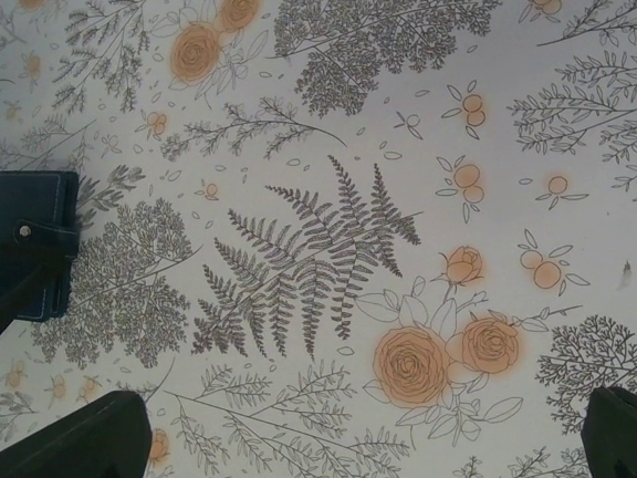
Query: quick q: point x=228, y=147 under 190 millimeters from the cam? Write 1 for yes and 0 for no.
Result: 0
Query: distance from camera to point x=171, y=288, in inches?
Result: It's 12.1 inches away.
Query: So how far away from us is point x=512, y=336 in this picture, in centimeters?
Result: That's 21.5 centimeters.
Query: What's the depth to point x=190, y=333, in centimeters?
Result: Maybe 29.8 centimeters.
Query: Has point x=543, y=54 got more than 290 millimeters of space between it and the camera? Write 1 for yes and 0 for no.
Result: 0
